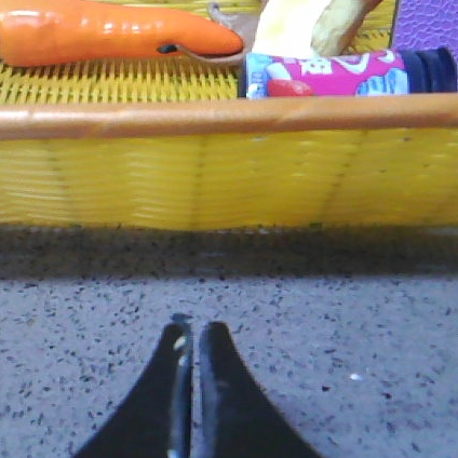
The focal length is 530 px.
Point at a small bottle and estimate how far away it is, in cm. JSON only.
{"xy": [388, 71], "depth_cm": 20.1}
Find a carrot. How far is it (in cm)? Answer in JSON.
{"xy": [44, 28], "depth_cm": 29.4}
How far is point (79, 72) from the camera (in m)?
0.315
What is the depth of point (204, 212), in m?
0.184
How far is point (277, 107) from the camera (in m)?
0.137
